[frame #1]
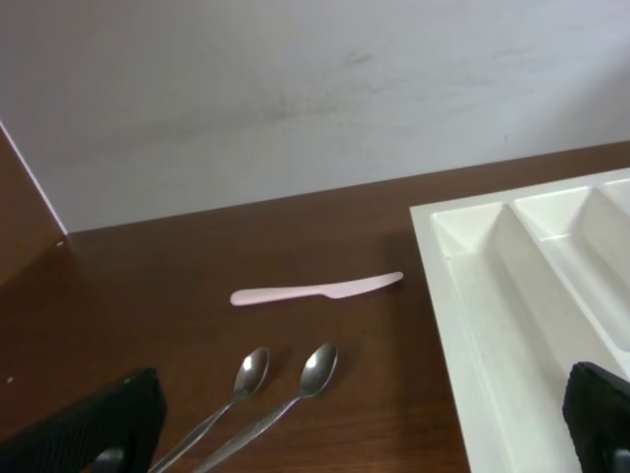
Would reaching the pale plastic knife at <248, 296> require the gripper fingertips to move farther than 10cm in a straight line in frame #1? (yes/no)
Yes
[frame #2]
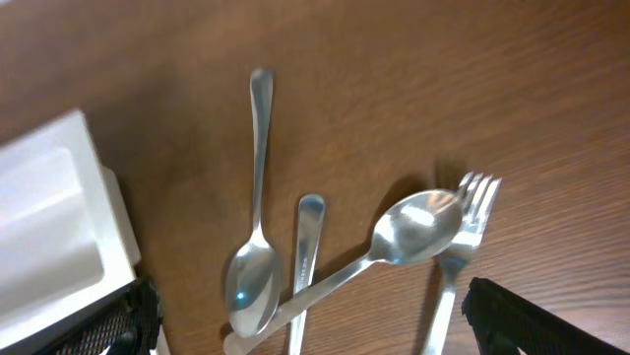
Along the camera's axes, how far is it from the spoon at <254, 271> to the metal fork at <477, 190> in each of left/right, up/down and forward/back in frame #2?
Right 15.1cm, up 5.9cm, back 1.8cm
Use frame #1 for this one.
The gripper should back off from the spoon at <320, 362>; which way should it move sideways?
Right
